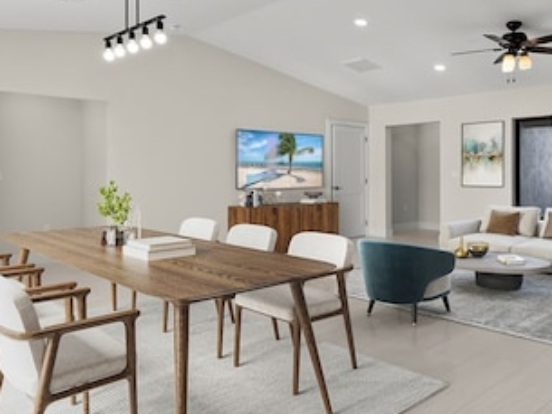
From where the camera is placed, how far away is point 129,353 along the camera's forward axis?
2.27 meters

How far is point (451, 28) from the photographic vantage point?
17.7ft

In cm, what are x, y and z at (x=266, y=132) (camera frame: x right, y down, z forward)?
(-8, -112, 784)

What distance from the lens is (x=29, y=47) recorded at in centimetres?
594

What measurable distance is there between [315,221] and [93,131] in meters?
3.34

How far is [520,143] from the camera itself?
24.3 feet

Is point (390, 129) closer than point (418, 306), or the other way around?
point (418, 306)

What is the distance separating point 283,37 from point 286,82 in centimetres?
146

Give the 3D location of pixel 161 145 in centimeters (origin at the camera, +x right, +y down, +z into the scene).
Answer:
(-139, -80, 689)

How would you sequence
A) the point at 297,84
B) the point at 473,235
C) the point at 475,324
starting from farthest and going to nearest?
the point at 297,84 > the point at 473,235 > the point at 475,324

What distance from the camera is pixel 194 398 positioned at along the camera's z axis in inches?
115

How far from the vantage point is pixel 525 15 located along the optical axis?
4735 mm

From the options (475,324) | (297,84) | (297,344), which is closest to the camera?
(297,344)

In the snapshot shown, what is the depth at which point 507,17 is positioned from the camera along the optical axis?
4.85 m

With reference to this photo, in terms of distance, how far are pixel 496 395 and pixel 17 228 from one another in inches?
253

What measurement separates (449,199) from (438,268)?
4.52 meters

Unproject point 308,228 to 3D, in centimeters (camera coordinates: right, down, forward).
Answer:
(54, 31, 802)

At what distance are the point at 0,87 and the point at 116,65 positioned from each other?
1221mm

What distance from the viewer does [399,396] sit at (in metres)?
2.77

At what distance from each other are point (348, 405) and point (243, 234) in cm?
146

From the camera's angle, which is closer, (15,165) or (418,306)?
(418,306)

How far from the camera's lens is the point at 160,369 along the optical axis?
132 inches

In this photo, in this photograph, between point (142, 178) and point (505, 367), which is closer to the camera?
point (505, 367)
